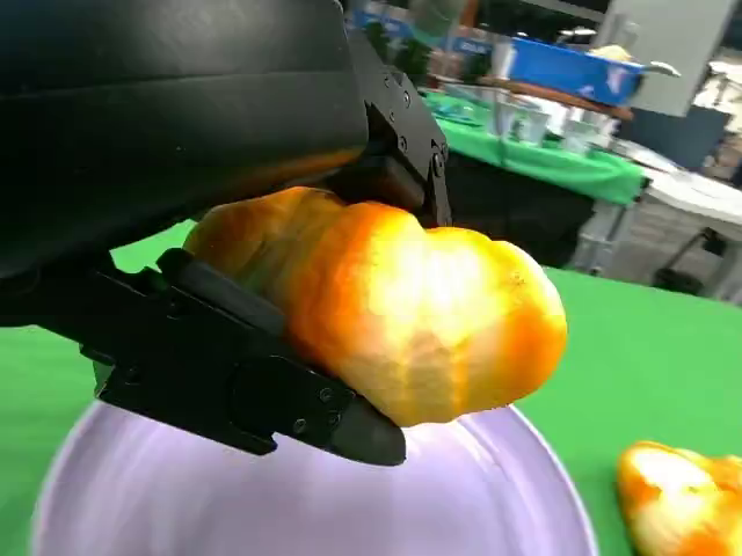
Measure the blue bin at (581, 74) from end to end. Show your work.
Actual size: about 23.2 cm
Edge pixels: (513, 60), (635, 87)
Size in pixels = sqrt((635 - 513)^2 + (87 - 60)^2) = 125 px
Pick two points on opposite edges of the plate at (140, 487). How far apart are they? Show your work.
Actual size: about 19.0 cm
Edge pixels: (46, 478), (568, 478)
Size in pixels = 568 - 46 = 522 px
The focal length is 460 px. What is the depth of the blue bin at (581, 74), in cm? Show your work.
Distance from the camera = focal length * actual size / size in pixels = 460 * 23.2 / 125 = 85.4 cm
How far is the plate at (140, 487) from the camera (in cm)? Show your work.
Distance from the camera = focal length * actual size / size in pixels = 460 * 19.0 / 522 = 16.7 cm
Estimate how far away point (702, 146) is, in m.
1.345
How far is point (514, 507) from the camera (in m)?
0.195
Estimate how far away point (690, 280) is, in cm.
213.6
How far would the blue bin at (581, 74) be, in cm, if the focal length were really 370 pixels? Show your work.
Distance from the camera = focal length * actual size / size in pixels = 370 * 23.2 / 125 = 68.7 cm
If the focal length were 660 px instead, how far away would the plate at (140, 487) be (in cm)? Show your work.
Distance from the camera = focal length * actual size / size in pixels = 660 * 19.0 / 522 = 24.0 cm
